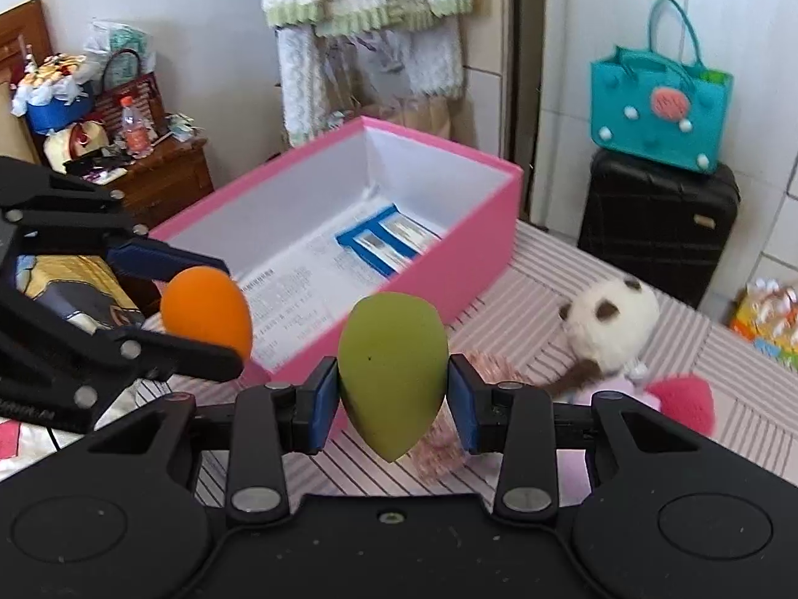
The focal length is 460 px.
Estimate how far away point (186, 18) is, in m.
1.20
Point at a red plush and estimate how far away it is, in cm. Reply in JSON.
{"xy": [685, 397], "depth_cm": 27.3}
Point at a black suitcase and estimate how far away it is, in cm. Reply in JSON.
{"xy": [658, 222], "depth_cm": 83.0}
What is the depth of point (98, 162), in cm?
100.2
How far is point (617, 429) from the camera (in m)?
0.08
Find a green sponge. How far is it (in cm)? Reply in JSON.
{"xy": [395, 341], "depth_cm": 13.9}
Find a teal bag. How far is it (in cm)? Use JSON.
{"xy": [658, 108], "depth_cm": 73.3}
